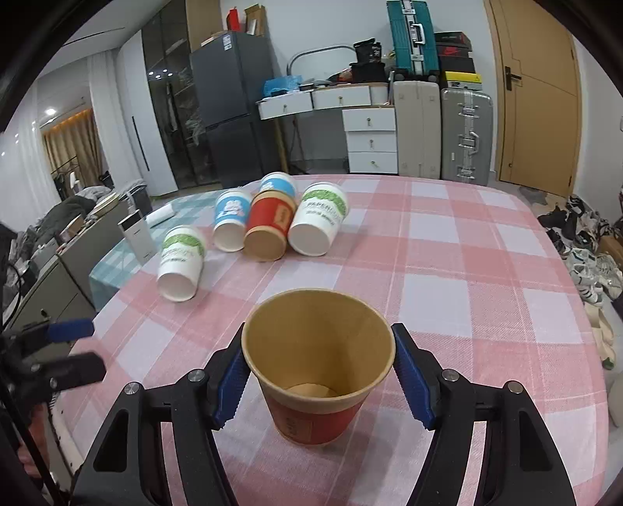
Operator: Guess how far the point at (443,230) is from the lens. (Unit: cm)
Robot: Its depth is about 31.5 cm.
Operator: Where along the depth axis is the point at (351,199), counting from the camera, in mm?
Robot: The depth is 431 mm.
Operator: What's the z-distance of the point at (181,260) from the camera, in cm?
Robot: The camera is 25.4 cm from the point at (181,260).
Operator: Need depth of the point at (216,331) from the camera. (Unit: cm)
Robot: It's about 23.0 cm away.
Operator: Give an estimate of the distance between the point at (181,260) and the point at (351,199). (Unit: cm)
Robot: My estimate is 31.1 cm.
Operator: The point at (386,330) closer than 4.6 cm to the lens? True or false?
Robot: False
